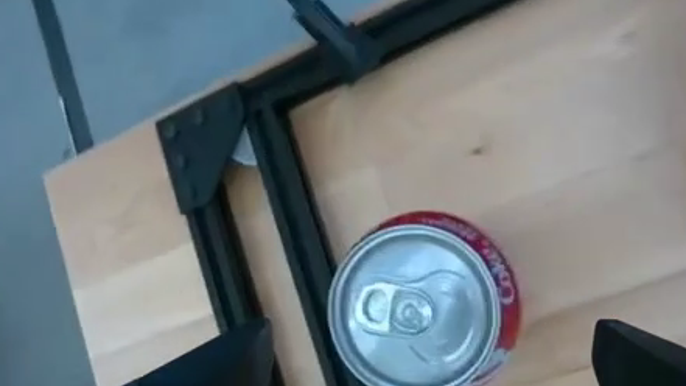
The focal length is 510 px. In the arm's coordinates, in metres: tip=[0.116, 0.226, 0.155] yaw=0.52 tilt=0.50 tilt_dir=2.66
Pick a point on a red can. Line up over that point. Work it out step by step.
Red can: pixel (423, 305)
Going straight down, the gripper lands at: (462, 323)
Offset right in the picture ≈ -0.012 m
Offset up in the picture ≈ 0.006 m
Picture right, in the arm's axes = (cos(yaw), sin(yaw)) = (cos(0.52), sin(0.52)) = (0.868, 0.497)
Picture up, in the arm's axes = (-sin(yaw), cos(yaw)) = (-0.497, 0.868)
Move = offset right × picture right + offset up × picture up = -0.012 × (0.868, 0.497) + 0.006 × (-0.497, 0.868) = (-0.013, -0.001) m
Target = tip + move = (0.116, 0.226) + (-0.013, -0.001) = (0.103, 0.225) m
Distance to move = √((-0.013)² + (-0.001)²) = 0.013 m
Lined up to begin with (within 0.02 m)? 0.013 < 0.02, so yes
